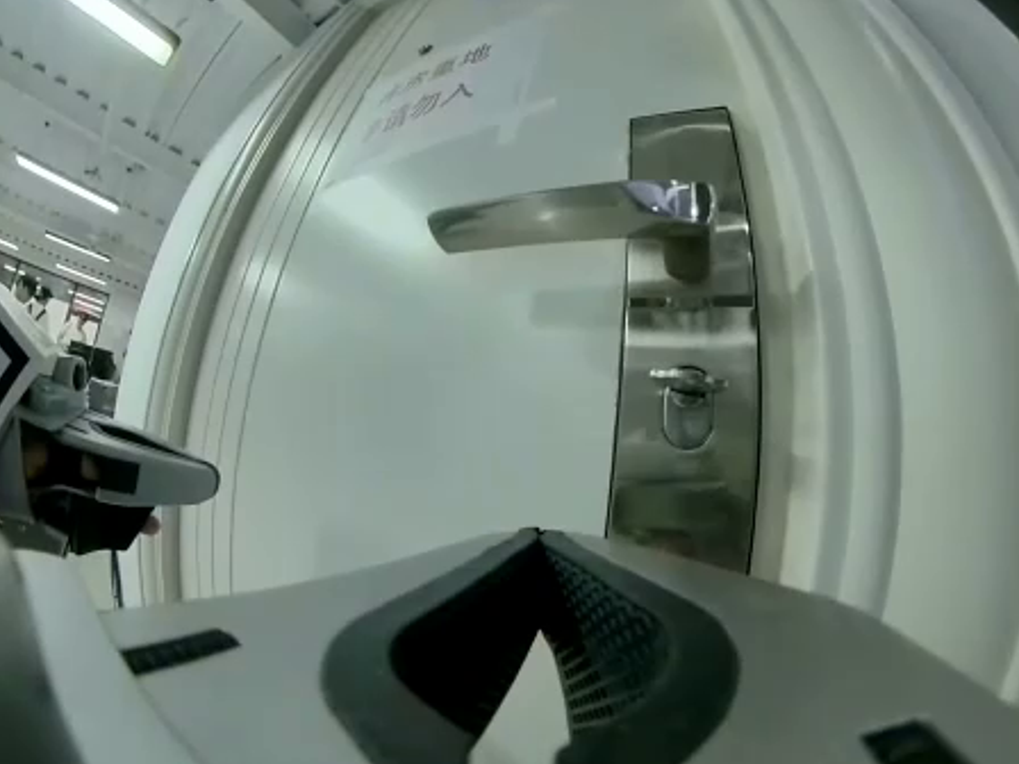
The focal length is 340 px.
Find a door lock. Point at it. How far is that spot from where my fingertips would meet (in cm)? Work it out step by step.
Where the fingertips would meet: pixel (520, 533), depth ≈ 10.7 cm
Door lock: pixel (690, 389), depth ≈ 15.9 cm
Forward = object depth - fingertip depth = 15.9 - 10.7 = 5.2 cm
Right of the fingertips ≈ 7.9 cm
Down from the fingertips ≈ -4.4 cm
Total distance = √(forward² + right² + down²) = √(5.2² + 7.9² + (-4.4)²) = 10.4 cm
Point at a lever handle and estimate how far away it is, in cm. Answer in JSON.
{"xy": [669, 212], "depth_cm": 12.5}
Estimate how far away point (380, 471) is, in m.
0.23
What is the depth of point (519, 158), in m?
0.26
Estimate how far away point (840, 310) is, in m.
0.12
